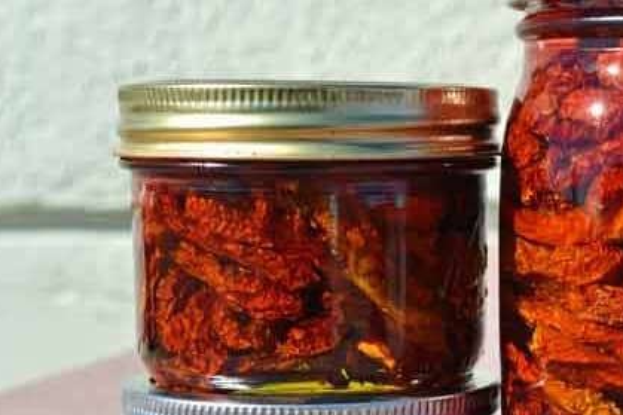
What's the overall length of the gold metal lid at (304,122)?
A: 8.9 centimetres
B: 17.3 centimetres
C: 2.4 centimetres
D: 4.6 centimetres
A
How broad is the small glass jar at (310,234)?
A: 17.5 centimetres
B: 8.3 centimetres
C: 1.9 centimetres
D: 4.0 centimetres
B
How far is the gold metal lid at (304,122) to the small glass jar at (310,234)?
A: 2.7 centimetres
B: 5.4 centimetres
A
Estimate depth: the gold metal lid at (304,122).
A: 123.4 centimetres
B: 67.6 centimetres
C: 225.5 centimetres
B
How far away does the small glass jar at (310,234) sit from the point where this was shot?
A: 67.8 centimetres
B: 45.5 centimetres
A
